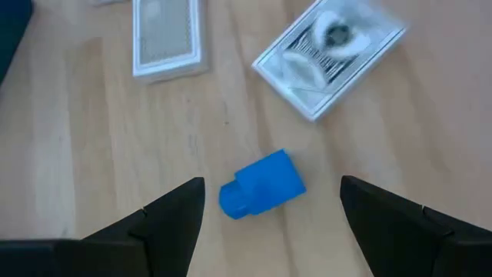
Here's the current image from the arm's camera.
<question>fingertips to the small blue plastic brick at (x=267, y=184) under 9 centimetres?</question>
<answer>Yes</answer>
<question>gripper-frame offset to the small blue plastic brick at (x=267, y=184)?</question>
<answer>0.2 centimetres to the right, then 2.7 centimetres down, then 4.8 centimetres forward</answer>
